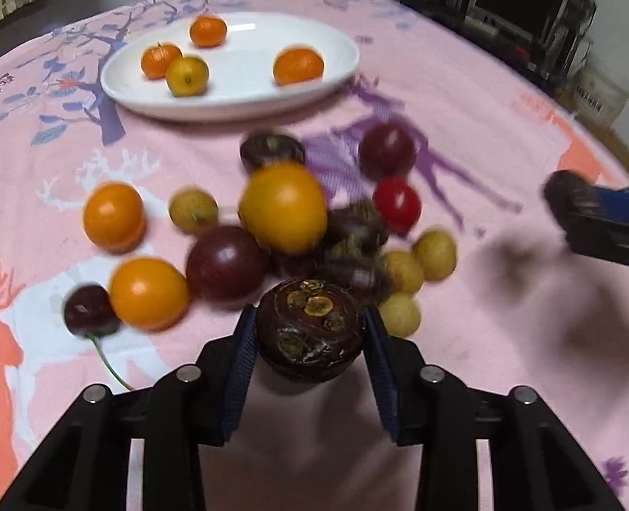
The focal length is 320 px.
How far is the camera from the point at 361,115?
251 millimetres

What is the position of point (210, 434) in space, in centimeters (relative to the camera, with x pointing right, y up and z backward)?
(-2.4, -4.3, -6.5)

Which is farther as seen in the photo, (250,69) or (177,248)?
(250,69)

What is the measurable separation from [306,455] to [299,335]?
0.203ft

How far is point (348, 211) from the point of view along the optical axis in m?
0.16

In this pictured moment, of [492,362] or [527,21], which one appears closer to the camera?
[492,362]

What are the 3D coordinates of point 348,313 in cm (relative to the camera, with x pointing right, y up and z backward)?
(1.2, -2.0, -11.1)

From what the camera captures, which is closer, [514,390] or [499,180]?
[514,390]

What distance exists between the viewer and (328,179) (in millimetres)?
205

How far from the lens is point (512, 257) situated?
0.615ft

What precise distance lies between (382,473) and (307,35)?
410mm

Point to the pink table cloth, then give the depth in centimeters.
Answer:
(496, 335), 15.5 centimeters

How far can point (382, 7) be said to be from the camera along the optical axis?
1.558ft

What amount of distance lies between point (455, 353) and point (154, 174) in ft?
0.70

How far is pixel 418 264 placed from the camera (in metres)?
0.16

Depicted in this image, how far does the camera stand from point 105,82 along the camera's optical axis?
0.20 meters

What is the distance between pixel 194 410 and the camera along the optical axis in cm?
6.9

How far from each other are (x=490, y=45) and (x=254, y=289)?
1.15 m
